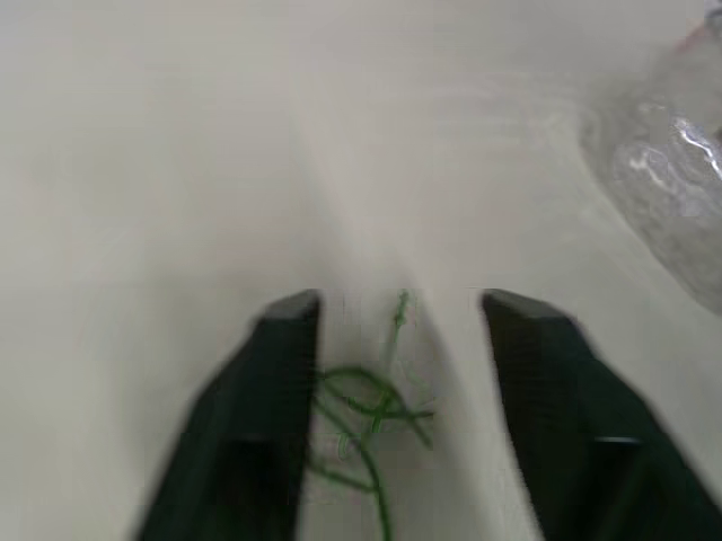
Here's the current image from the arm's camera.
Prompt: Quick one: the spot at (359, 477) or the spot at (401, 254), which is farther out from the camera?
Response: the spot at (401, 254)

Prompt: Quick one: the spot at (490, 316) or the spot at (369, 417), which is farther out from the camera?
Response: the spot at (369, 417)

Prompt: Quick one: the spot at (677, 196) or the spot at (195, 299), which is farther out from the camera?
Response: the spot at (677, 196)

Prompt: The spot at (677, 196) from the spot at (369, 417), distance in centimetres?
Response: 22.1 centimeters

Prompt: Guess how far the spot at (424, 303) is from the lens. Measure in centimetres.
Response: 14.6 centimeters

